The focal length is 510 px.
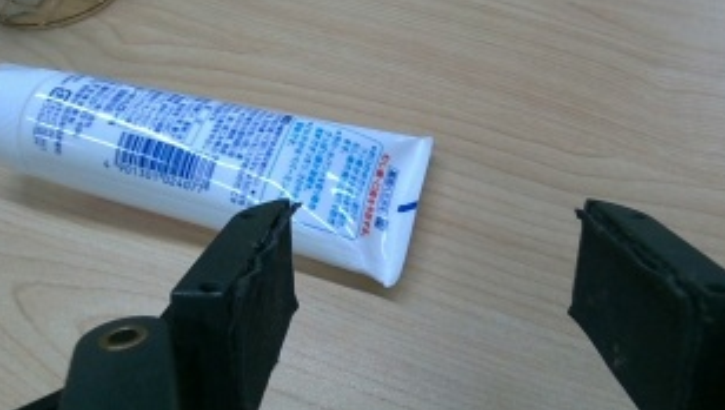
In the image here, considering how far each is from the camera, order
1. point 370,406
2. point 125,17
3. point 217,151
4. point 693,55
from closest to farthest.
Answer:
point 370,406
point 217,151
point 693,55
point 125,17

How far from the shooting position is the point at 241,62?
0.768 feet

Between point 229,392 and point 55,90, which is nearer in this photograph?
point 229,392

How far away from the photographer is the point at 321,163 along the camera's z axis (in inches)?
6.67

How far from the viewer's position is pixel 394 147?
0.604 feet

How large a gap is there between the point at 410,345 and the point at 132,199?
0.10 metres

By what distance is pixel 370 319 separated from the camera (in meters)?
0.16

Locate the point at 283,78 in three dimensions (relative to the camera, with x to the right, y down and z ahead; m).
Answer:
(-0.034, -0.055, 0.225)

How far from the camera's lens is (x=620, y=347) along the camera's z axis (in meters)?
0.08

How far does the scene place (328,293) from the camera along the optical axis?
6.47 inches

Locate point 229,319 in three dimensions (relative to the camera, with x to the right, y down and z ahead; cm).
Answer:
(-1.8, 1.5, 6.9)

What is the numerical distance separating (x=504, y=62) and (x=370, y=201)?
10.1 cm

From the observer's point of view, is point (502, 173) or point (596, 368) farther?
point (502, 173)

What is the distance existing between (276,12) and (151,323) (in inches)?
8.46

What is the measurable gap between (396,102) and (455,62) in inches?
1.43

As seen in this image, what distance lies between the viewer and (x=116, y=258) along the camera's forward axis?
0.18 metres

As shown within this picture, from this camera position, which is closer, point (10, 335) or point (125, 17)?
point (10, 335)

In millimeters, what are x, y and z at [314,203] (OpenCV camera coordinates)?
(-15, 0, 161)

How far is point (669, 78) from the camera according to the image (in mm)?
212

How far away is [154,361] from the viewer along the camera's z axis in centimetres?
6.3

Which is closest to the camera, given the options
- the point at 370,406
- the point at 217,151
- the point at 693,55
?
the point at 370,406

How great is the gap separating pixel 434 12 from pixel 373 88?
61 mm

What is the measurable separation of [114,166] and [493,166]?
0.425 ft
